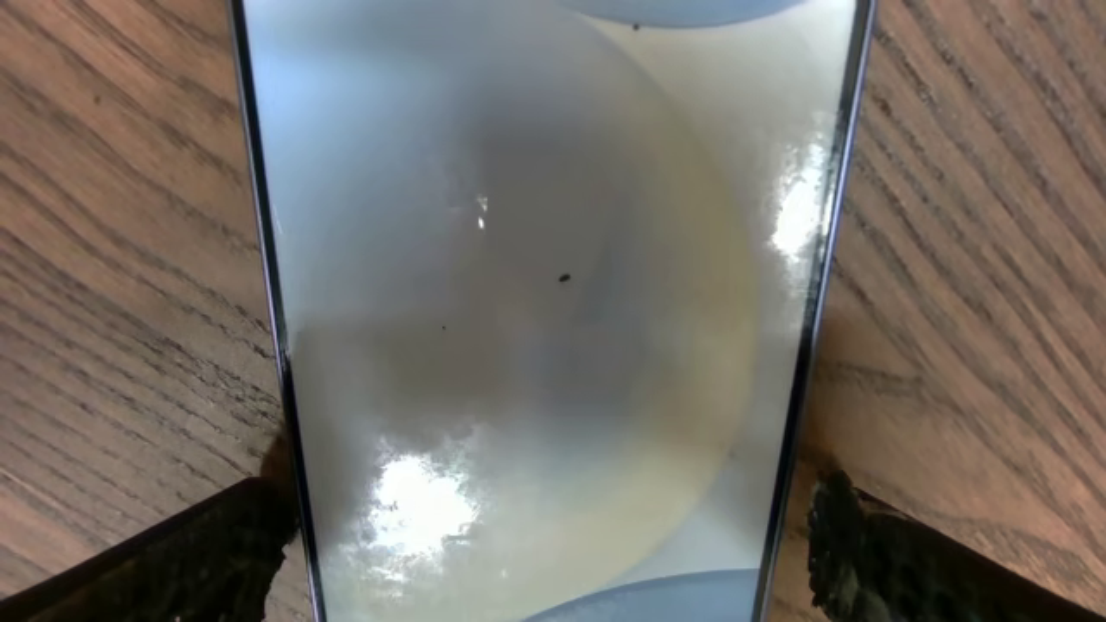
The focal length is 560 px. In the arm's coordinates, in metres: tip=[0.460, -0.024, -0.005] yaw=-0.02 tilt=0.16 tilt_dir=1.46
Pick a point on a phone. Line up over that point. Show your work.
Phone: pixel (546, 166)
Where the gripper would land: (549, 510)
Gap right in the picture ~ -0.001 m
Gap up in the picture ~ 0.057 m
Picture right, in the arm's axes = (cos(yaw), sin(yaw)) = (cos(-0.02), sin(-0.02)) = (1.000, -0.020)
Picture up, in the arm's axes = (-sin(yaw), cos(yaw)) = (0.020, 1.000)
Move = gap right * picture right + gap up * picture up = -0.001 * (1.000, -0.020) + 0.057 * (0.020, 1.000) = (0.000, 0.057) m
New position = tip + move = (0.460, -0.024) + (0.000, 0.057) = (0.460, 0.033) m
Length of the move = sqrt(0.000**2 + 0.057**2) = 0.057 m
Lined up before the move (within 0.02 m)? 0.057 >= 0.02, so no
